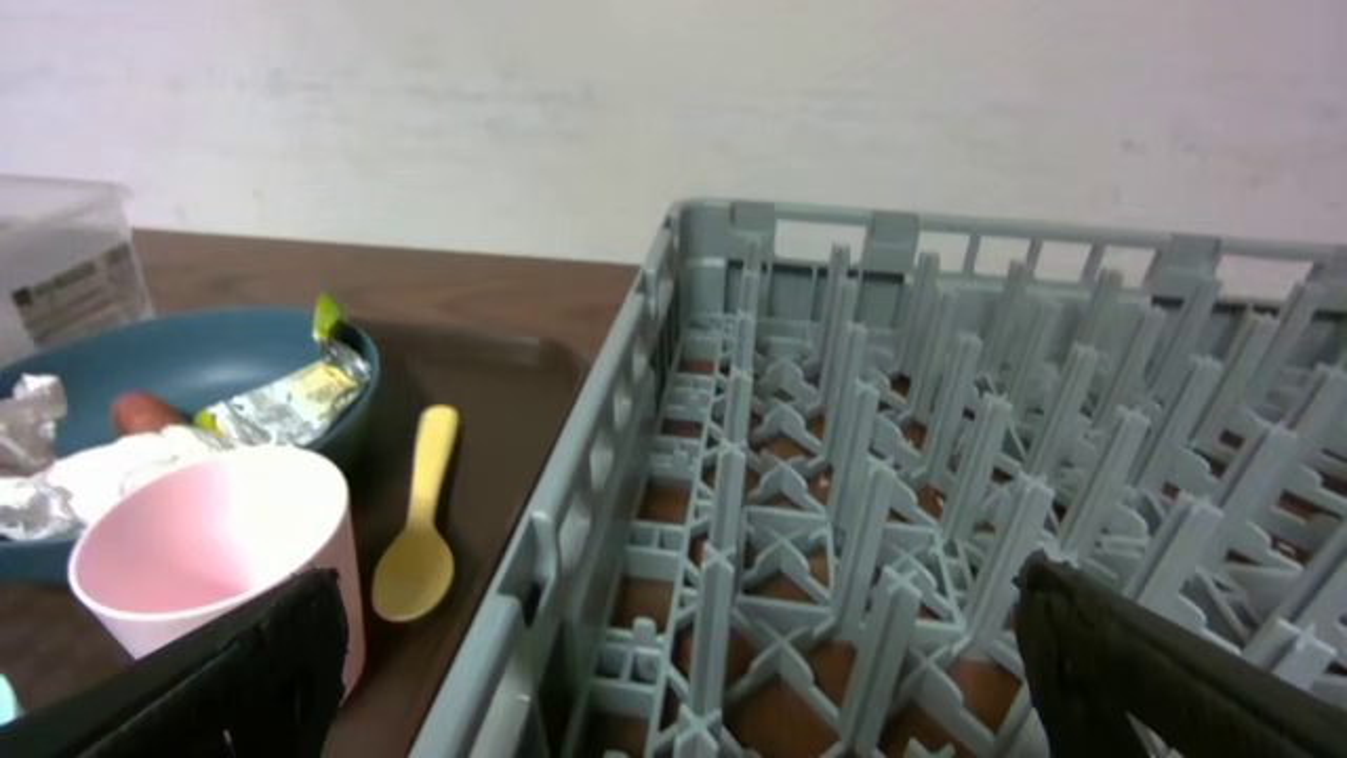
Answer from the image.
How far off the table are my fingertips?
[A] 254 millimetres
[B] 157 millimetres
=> [B]
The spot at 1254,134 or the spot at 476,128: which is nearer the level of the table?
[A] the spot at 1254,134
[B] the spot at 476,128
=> [B]
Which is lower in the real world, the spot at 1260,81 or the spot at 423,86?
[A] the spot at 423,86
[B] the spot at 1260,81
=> [A]
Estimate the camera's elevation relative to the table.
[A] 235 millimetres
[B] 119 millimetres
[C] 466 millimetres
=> [A]
